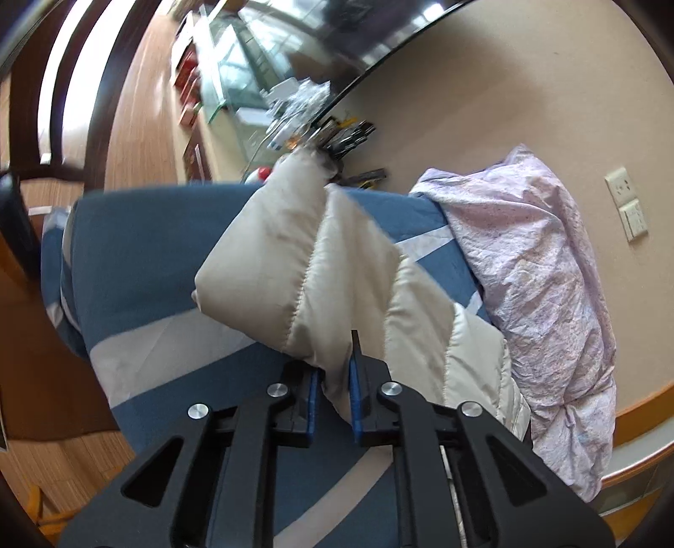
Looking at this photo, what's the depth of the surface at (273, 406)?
70 mm from the camera.
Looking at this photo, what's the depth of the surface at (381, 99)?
673 mm from the camera.
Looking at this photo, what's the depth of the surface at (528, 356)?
393 mm from the camera.
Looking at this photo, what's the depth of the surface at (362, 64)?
524 mm from the camera.
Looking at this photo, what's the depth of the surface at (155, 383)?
92 mm from the camera.
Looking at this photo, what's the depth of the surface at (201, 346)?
117 mm from the camera.
